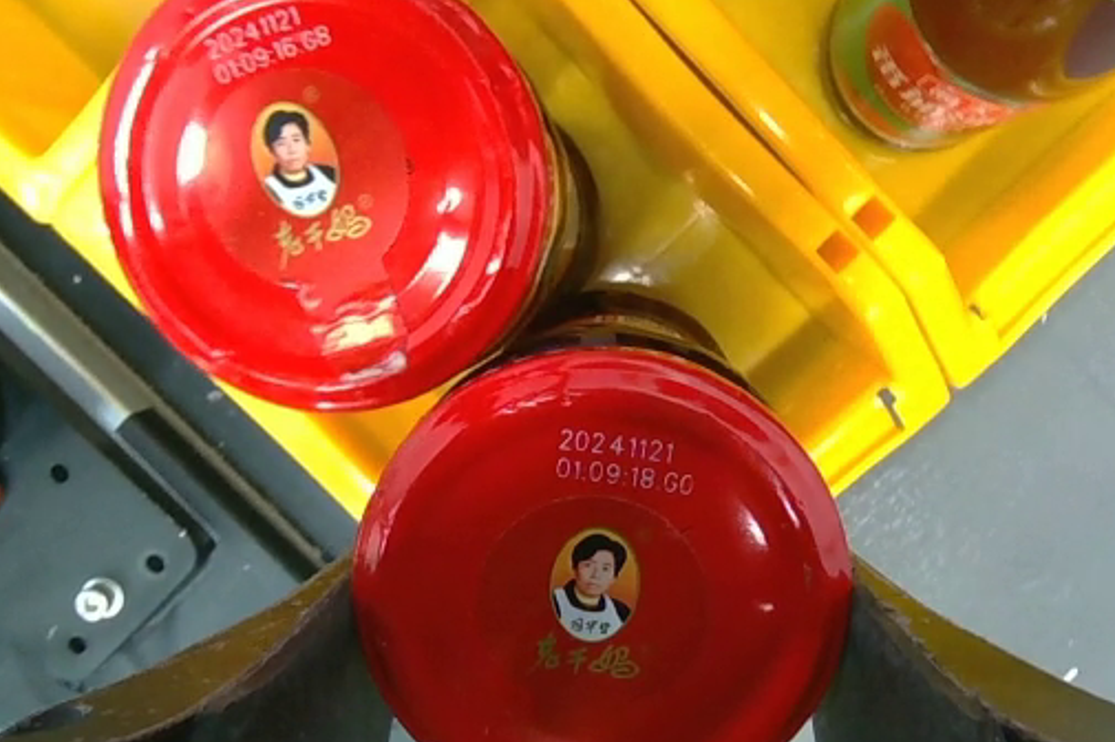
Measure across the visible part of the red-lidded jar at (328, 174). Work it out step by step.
Actual span ≈ 6.4 cm
Edges: (140, 294), (511, 58)
Span in pixels = √((511 - 140)² + (294 - 58)²) = 440 px
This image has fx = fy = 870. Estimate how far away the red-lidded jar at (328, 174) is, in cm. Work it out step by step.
Depth = focal length × actual span / span in pixels = 870 × 6.4 / 440 = 12.7 cm
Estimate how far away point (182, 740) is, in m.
0.071
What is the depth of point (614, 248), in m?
0.254
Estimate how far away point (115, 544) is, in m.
0.272
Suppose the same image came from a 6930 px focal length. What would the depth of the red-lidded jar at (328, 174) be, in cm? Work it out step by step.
Depth = focal length × actual span / span in pixels = 6930 × 6.4 / 440 = 100.8 cm
